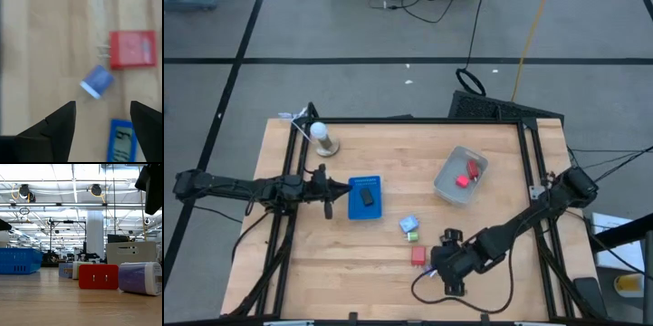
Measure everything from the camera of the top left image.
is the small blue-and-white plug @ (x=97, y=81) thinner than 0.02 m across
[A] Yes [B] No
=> [B] No
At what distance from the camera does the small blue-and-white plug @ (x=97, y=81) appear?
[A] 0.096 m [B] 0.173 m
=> [B] 0.173 m
